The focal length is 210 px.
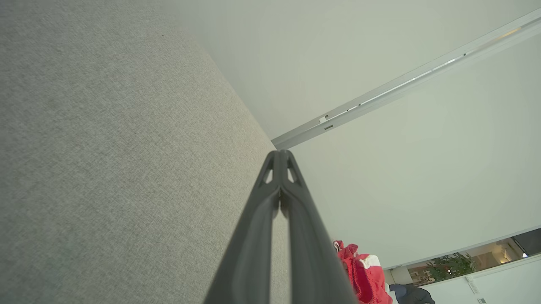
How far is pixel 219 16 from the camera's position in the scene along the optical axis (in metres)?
0.631

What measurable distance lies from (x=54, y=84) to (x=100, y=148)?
2.29 inches

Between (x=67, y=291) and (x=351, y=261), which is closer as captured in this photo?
(x=67, y=291)

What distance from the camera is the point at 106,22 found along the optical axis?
0.701 ft

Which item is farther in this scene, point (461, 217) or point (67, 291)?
point (461, 217)

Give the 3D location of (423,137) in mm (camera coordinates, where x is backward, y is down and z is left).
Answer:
(-762, -27, -575)

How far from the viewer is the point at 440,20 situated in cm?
57.3

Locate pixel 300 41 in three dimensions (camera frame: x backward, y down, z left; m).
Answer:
(-0.649, -0.328, -0.096)

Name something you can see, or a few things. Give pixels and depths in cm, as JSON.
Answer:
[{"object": "garment", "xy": [364, 274], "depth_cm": 48.9}]

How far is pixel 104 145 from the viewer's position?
0.164 metres

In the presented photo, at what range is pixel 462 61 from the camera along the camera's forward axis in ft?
1.992

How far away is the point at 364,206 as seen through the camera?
0.968 metres

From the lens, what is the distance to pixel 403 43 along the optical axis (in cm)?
61.8

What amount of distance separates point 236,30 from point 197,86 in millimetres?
434

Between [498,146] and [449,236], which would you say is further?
[449,236]

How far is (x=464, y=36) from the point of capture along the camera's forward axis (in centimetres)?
58.5

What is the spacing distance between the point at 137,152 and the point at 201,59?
0.242m

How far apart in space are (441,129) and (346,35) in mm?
496
